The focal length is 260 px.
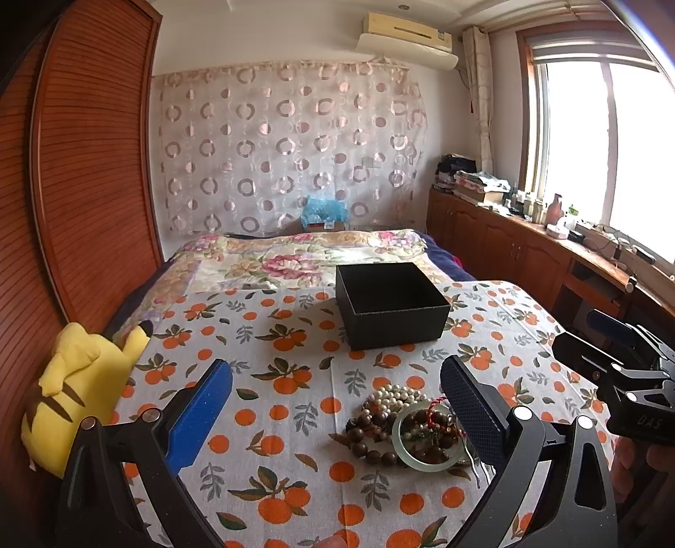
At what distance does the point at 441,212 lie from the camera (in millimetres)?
2075

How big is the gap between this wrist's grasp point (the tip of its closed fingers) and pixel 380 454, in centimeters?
13.8

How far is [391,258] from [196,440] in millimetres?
1295

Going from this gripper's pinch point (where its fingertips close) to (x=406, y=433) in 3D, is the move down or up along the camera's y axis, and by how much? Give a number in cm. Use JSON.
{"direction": "down", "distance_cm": 9.8}

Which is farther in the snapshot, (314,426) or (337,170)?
(337,170)

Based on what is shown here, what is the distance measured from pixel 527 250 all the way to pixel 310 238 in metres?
1.29

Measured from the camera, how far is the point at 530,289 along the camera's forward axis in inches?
47.58

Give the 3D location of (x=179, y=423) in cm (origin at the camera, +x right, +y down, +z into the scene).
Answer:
(-4.8, 4.2, 6.0)

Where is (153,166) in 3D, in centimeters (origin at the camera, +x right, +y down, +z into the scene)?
(-155.2, -101.6, 161.0)

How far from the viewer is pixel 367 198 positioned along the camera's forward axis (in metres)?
2.14

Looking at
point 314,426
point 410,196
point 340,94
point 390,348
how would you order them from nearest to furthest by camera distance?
point 314,426, point 390,348, point 340,94, point 410,196

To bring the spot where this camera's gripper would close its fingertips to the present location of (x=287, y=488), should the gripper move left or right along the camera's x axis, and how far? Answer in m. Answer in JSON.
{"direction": "left", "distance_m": 0.041}

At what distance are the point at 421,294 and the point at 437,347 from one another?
9.2 centimetres

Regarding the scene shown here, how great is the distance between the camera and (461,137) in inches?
77.04

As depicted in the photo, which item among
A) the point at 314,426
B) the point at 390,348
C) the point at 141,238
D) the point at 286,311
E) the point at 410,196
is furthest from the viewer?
the point at 410,196

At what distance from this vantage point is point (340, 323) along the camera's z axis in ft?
1.19

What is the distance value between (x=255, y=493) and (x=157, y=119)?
96.78 inches

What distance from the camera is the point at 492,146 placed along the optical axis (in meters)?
1.70

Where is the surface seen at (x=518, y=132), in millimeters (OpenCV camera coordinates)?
(1425, -1212, 1395)

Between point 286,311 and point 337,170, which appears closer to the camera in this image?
point 286,311

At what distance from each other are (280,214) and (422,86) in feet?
5.68

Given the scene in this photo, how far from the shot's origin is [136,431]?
5.0 cm

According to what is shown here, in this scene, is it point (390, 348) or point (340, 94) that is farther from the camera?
point (340, 94)

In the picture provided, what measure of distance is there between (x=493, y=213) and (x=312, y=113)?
5.074ft

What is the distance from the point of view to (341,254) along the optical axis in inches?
52.14

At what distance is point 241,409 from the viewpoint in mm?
231

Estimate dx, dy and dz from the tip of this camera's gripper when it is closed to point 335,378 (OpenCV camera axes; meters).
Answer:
(-0.002, 0.067, 0.146)
